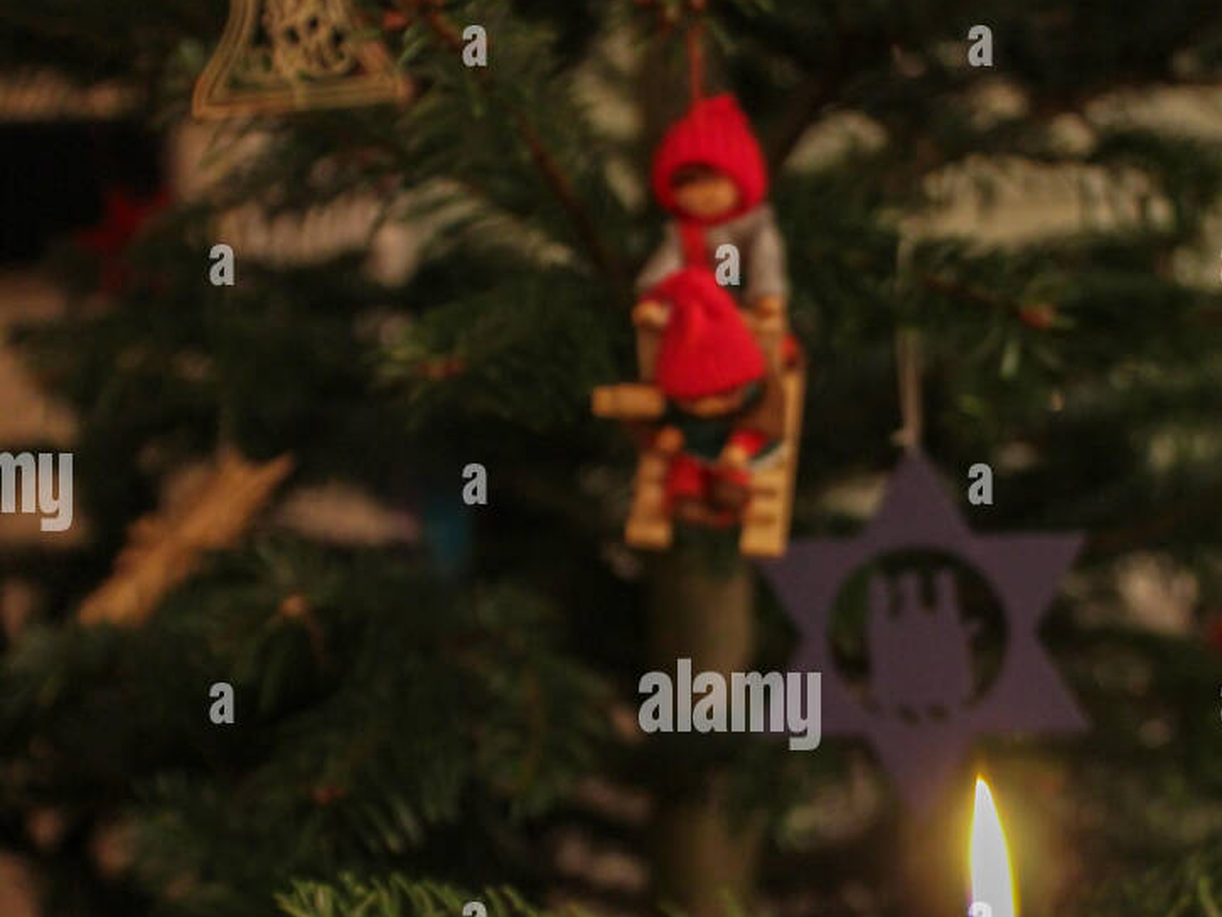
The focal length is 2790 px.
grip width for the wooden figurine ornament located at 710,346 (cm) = 4.4
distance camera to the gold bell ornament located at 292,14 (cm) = 57.5
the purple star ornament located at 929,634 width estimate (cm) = 6.5
